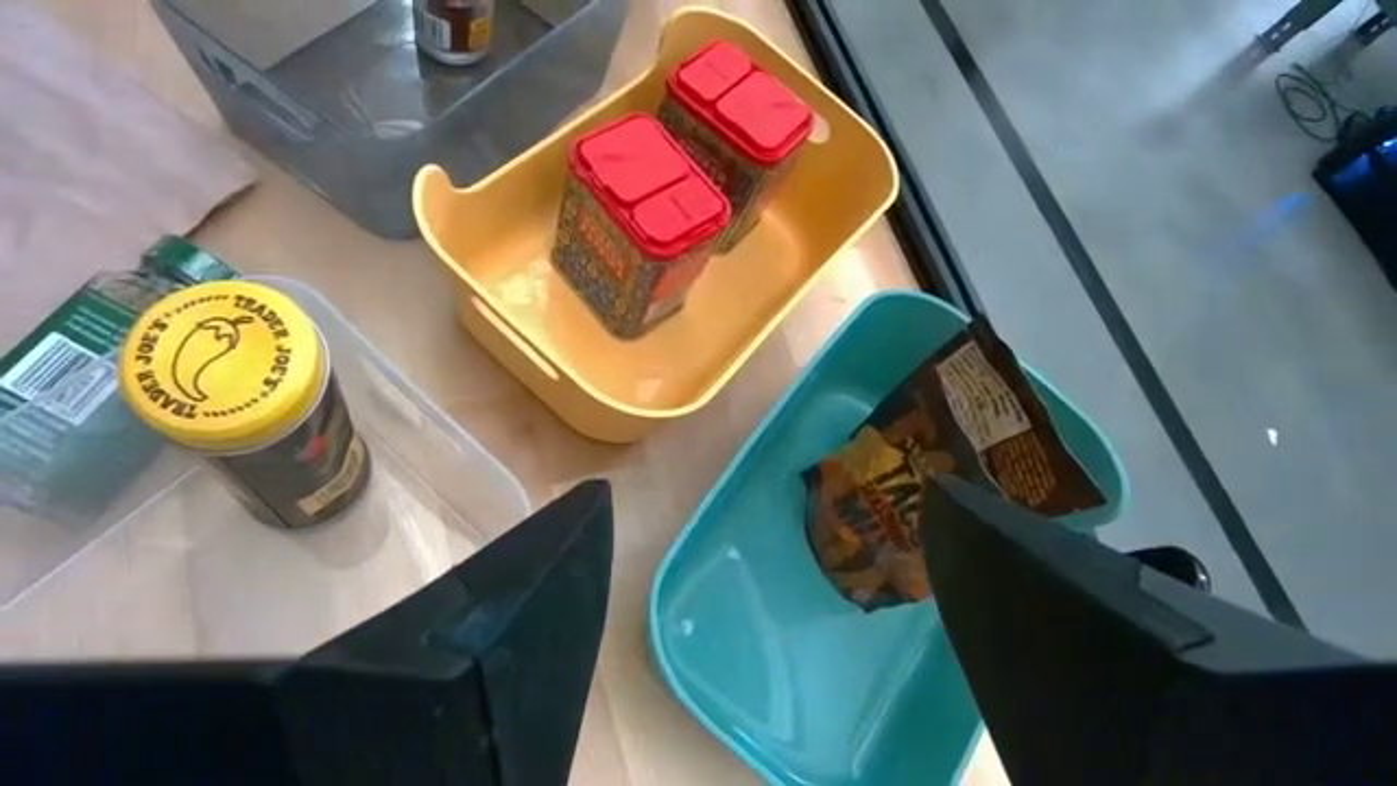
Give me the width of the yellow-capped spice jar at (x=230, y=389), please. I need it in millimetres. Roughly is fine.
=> 44
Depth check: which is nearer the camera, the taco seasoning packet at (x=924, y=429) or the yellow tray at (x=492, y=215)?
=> taco seasoning packet
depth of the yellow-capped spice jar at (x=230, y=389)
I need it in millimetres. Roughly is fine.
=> 190
